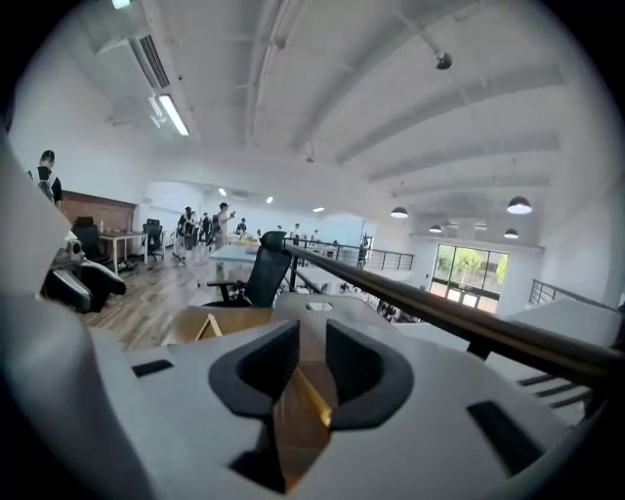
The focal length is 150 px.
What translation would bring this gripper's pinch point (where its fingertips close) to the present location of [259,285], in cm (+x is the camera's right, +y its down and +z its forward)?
(-45.0, 28.1, 111.0)

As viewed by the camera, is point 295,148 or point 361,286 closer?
point 361,286

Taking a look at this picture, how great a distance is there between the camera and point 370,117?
2.343m

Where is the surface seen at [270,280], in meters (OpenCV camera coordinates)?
(-0.339, 0.271, 1.149)

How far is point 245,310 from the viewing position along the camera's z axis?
2.201ft

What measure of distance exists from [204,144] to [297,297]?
4.784 meters

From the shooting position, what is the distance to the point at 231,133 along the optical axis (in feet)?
9.431

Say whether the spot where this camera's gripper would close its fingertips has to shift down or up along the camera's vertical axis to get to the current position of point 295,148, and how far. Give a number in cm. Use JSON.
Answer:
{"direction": "up", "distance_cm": 284.7}

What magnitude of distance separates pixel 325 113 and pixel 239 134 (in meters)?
2.214

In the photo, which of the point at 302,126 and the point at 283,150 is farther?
the point at 283,150

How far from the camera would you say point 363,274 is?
58.8 centimetres

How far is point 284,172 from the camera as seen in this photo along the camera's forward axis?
12.887 ft

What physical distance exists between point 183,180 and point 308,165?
356.7cm

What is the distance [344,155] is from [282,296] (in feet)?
15.390

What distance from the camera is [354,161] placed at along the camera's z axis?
3.997 m

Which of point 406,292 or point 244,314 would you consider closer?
point 406,292

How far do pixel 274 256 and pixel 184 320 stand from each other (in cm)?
81.2

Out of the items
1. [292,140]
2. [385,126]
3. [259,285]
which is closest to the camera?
[259,285]

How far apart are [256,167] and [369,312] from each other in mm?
4365

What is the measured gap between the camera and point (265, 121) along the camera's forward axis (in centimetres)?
262.0

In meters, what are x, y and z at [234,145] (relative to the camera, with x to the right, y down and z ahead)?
(-2.084, -2.774, 3.242)

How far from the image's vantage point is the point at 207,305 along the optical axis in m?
1.066

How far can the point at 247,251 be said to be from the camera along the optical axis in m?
2.272

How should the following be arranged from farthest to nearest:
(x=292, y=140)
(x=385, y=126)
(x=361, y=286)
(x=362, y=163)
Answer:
(x=362, y=163)
(x=292, y=140)
(x=385, y=126)
(x=361, y=286)

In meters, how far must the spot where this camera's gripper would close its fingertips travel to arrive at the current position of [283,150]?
4.689

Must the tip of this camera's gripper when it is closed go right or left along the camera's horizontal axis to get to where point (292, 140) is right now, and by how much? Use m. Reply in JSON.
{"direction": "left", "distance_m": 0.509}

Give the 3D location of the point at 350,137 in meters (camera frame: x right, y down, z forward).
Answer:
(0.951, -2.744, 3.099)
